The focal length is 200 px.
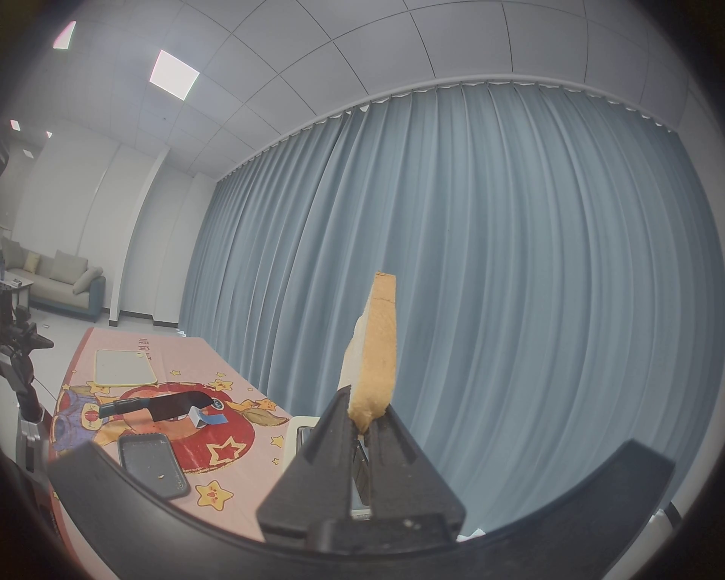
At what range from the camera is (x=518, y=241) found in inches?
27.72

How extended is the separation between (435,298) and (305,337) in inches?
29.98

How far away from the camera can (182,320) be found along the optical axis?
2512mm

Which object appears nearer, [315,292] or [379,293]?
[379,293]

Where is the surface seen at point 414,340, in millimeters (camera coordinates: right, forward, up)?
(229, 849, -228)

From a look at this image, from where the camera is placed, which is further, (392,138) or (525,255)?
(392,138)

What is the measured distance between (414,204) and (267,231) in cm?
126.0

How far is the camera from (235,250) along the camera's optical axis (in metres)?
1.83

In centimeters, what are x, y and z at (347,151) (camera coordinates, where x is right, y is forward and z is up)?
(-12.2, 132.6, 107.2)

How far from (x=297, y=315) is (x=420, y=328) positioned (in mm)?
767

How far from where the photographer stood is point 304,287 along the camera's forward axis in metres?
1.24

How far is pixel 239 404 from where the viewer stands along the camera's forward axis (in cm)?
44.6

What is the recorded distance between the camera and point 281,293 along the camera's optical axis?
50.00 inches

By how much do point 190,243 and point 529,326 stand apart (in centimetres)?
442.1

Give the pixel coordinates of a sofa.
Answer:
[56,275]

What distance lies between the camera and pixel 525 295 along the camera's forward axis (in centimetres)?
67.4

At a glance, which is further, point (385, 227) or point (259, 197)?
point (259, 197)

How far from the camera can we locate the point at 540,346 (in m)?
0.61
